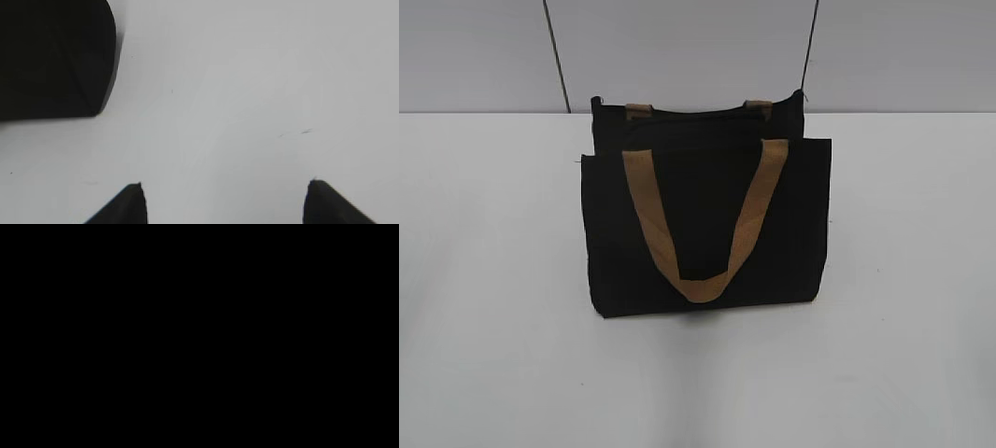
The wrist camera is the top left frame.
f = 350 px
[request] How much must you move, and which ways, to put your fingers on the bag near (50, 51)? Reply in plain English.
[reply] To land the fingertips on the bag near (50, 51), translate the gripper 148 millimetres to the left, 15 millimetres up and 214 millimetres forward.
